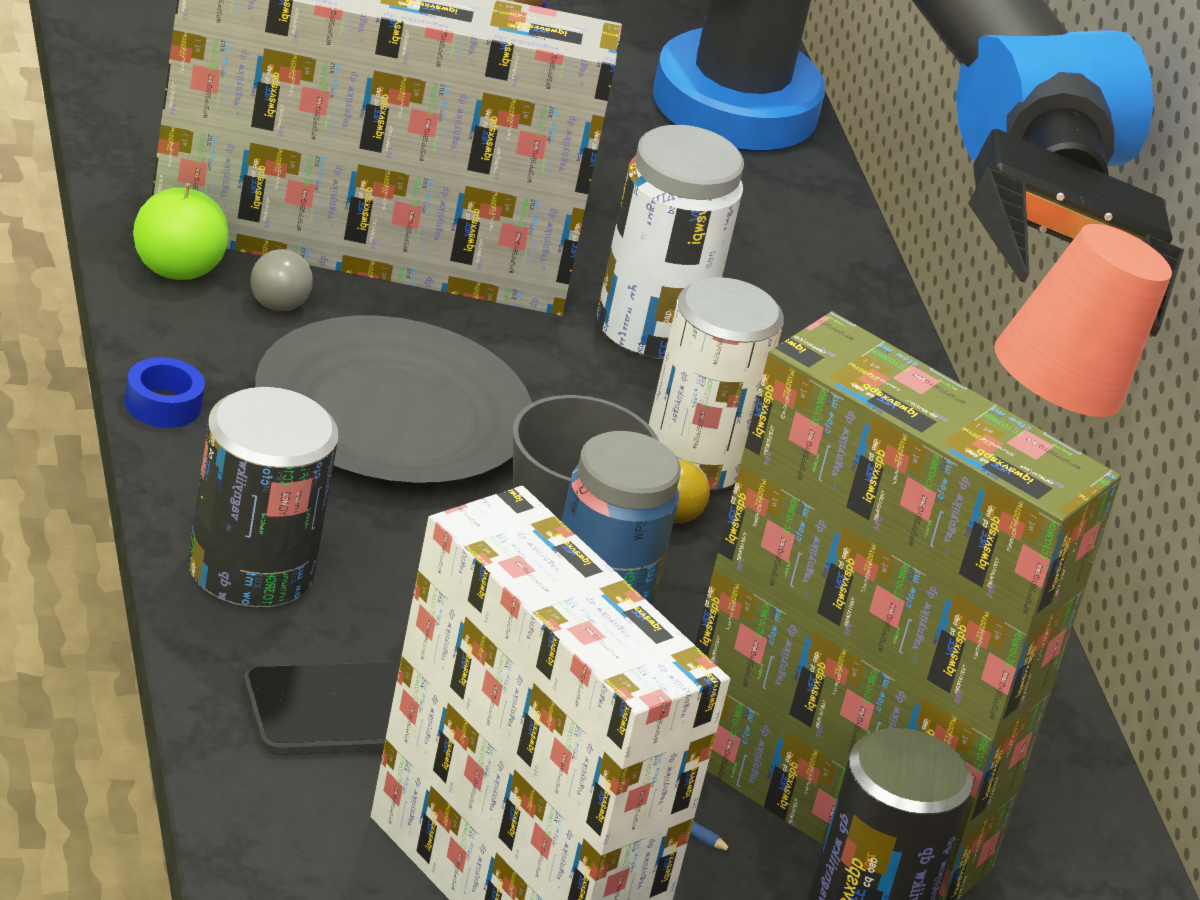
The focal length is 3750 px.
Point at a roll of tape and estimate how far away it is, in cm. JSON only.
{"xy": [160, 404], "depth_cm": 227.7}
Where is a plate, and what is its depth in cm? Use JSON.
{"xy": [402, 395], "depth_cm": 235.2}
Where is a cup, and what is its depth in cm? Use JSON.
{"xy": [1087, 322], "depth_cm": 223.6}
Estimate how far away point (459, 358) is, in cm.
238.1
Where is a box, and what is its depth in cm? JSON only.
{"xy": [541, 718], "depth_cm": 188.3}
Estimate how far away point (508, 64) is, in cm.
235.8
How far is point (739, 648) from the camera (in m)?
2.065
